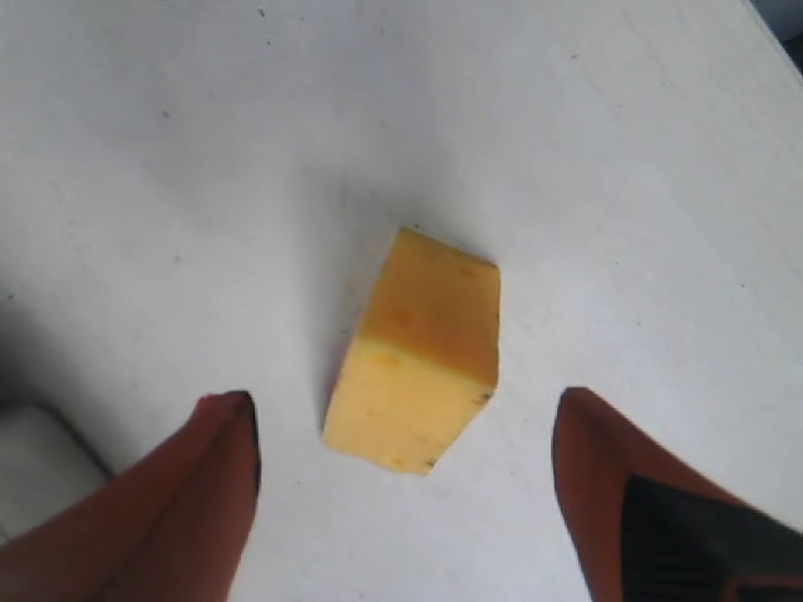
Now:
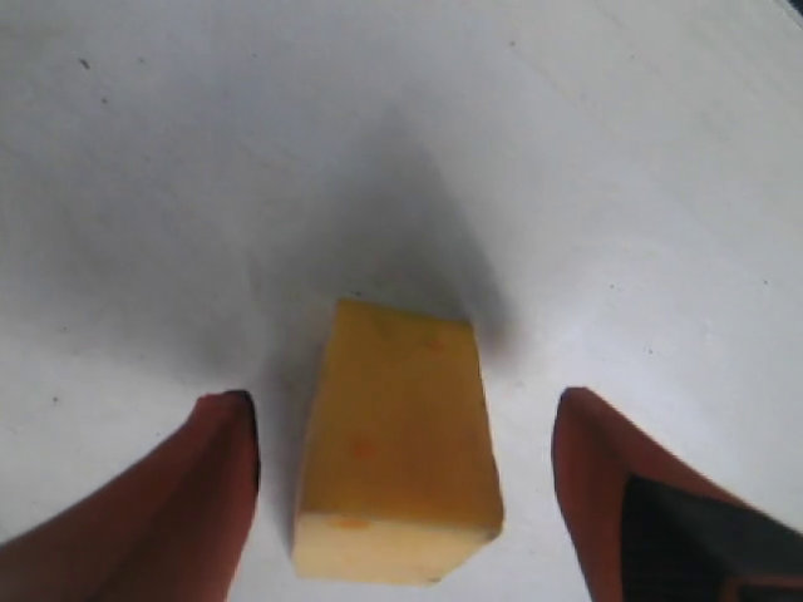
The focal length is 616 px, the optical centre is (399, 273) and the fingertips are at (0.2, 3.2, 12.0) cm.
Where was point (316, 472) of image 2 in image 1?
[368, 321]
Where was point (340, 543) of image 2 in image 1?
[373, 384]
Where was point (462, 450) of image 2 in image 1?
[476, 337]
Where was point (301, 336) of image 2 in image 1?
[367, 250]
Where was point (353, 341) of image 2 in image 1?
[408, 255]
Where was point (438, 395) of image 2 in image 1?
[465, 302]
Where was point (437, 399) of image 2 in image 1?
[463, 304]
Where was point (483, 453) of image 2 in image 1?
[491, 343]
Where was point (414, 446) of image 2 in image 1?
[441, 325]
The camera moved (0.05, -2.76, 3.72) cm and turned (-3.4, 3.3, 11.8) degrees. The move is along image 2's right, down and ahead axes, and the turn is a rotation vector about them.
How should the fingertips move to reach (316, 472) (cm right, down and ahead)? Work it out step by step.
In image 1: (368, 321)
Lens distortion: small
Without the rotation = (368, 321) rotated by (3.4, -3.3, -11.8) degrees = (339, 294)
Disparity in y = 294 - 472 = -178 px
Pixels from centre = 294 - 273 = 21 px
Depth = (focal length × move down - pixels from centre × move ahead) / disparity = (616 × (-2.76) - 21 × 3.72) / (-178) = (-1700.16 - 78.12) / (-178) = -1778.28 / (-178) = 10.0 cm
Right of the camera = (x - centre x) × depth / focal length = (316 - 399) × 10.0 / 616 = -1.3 cm
Down from the camera = (y - centre y) × depth / focal length = (472 - 273) × 10.0 / 616 = 3.2 cm
Offset = (right, down, depth) - fingertips = (-1.3, 3.2, 10.0) - (0.2, 3.2, 12.0) = (-1.5, 0.0, -2.0) cm
Would closing now pinch that exact spot? yes
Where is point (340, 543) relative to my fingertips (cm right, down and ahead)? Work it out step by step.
In image 1: (373, 384)
Lens distortion: small
Without the rotation = (373, 384) rotated by (3.4, -3.3, -11.8) degrees = (357, 354)
Disparity in y = 354 - 543 = -189 px
Pixels from centre = 354 - 273 = 81 px
Depth = (focal length × move down - pixels from centre × move ahead) / disparity = (616 × (-2.76) - 81 × 3.72) / (-189) = (-1700.16 - 301.32) / (-189) = -2001.48 / (-189) = 10.6 cm
Right of the camera = (x - centre x) × depth / focal length = (340 - 399) × 10.6 / 616 = -1.0 cm
Down from the camera = (y - centre y) × depth / focal length = (543 - 273) × 10.6 / 616 = 4.6 cm
Offset = (right, down, depth) - fingertips = (-1.0, 4.6, 10.6) - (0.2, 3.2, 12.0) = (-1.2, 1.4, -1.4) cm
Would closing now pinch that exact spot? yes
